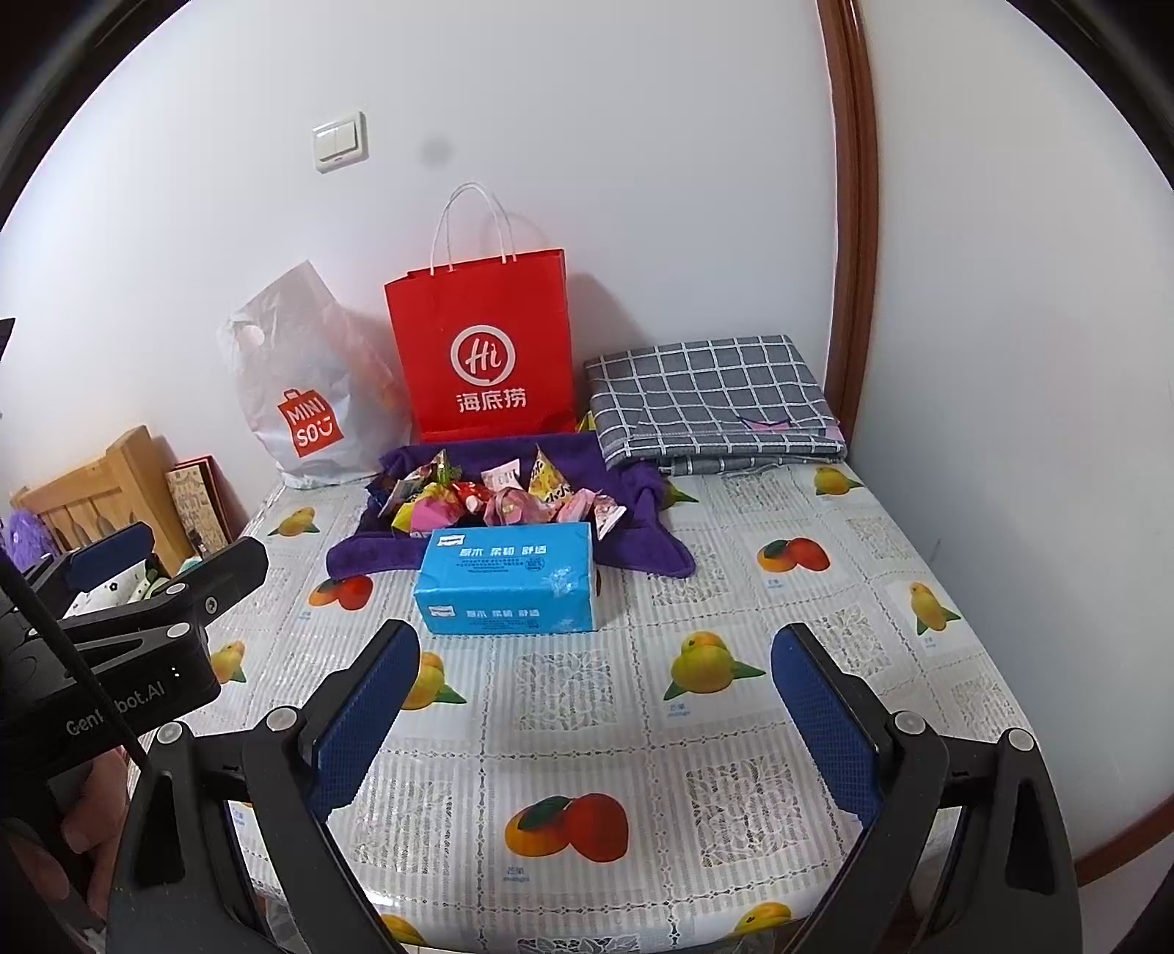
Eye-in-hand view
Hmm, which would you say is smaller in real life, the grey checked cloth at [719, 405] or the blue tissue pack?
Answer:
blue tissue pack
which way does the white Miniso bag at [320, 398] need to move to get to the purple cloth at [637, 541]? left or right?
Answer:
right
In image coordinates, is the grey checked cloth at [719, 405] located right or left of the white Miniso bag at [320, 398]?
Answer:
right
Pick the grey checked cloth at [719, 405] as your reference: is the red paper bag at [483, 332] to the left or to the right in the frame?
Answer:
left
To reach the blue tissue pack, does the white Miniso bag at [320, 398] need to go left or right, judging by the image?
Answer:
right
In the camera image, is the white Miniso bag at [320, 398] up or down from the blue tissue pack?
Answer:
up
